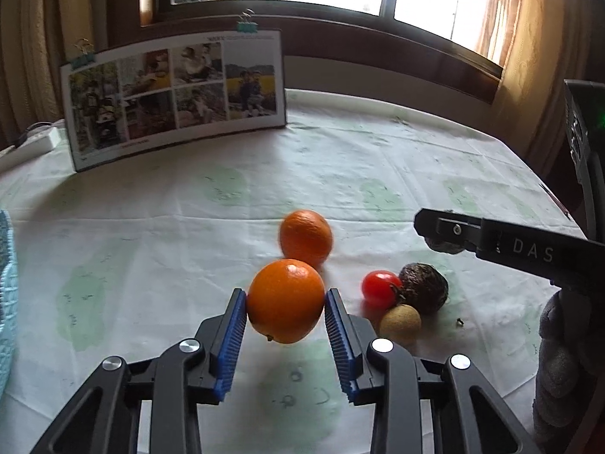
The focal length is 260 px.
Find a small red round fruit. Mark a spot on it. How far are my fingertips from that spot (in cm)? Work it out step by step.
Where the fingertips would meet: at (283, 299), depth: about 13.1 cm
Small red round fruit: at (380, 287), depth: about 15.1 cm
Ahead = object depth - fingertip depth = 15.1 - 13.1 = 2.0 cm
Right of the fingertips: about 5.9 cm
Down from the fingertips: about 0.0 cm
Total distance = sqrt(ahead^2 + right^2 + down^2) = sqrt(2.0^2 + 5.9^2 + 0.0^2) = 6.2 cm
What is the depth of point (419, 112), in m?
0.432
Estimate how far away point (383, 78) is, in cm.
63.4
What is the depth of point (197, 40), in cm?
24.9
